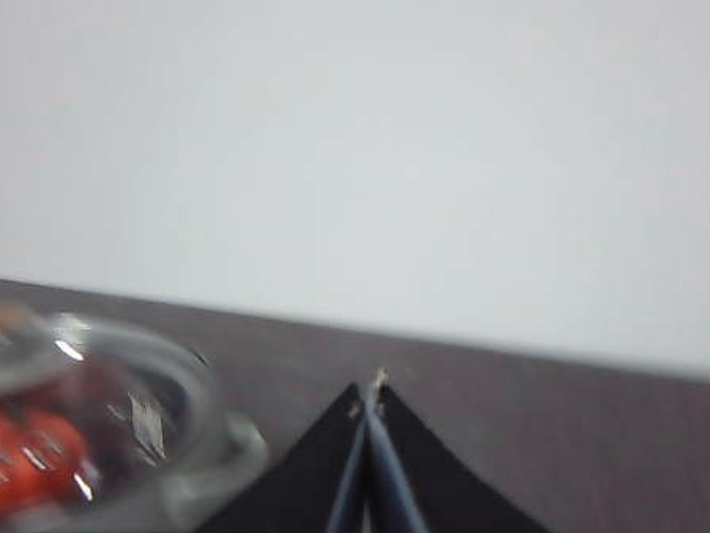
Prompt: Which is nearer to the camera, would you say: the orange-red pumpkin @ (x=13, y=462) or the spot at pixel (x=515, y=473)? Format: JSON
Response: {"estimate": "orange-red pumpkin @ (x=13, y=462)"}

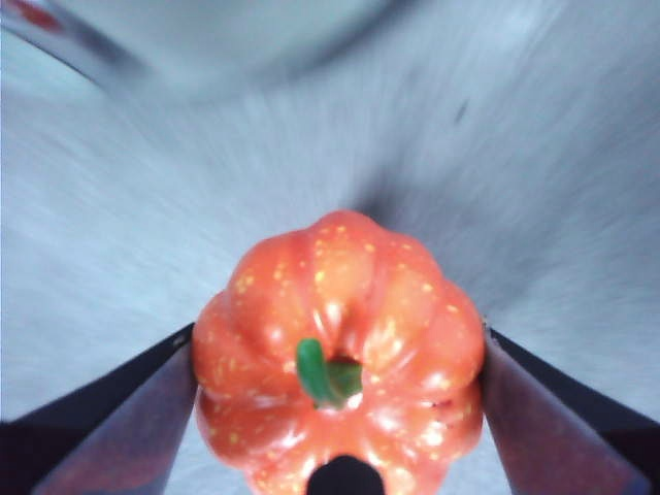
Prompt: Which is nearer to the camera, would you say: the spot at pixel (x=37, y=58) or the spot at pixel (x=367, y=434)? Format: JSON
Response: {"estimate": "spot at pixel (x=367, y=434)"}

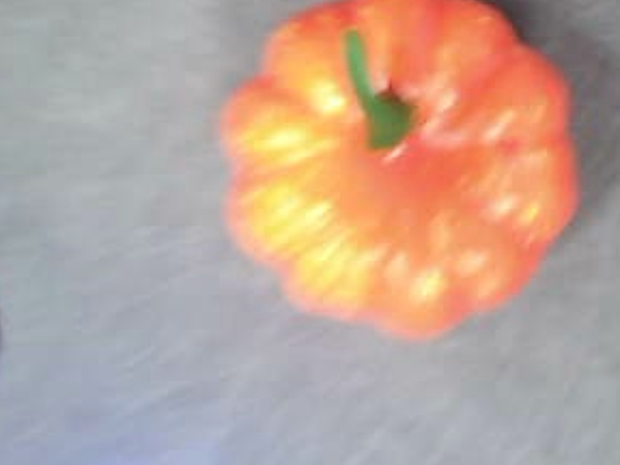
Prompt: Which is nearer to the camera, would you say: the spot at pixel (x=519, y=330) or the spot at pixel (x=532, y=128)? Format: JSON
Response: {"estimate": "spot at pixel (x=532, y=128)"}

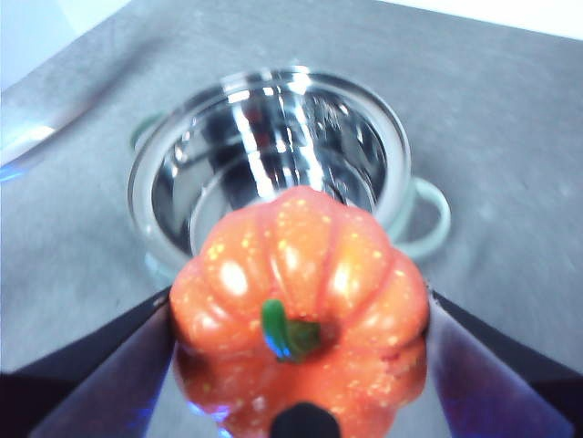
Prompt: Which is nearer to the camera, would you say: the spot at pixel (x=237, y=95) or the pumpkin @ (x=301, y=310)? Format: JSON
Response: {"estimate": "pumpkin @ (x=301, y=310)"}

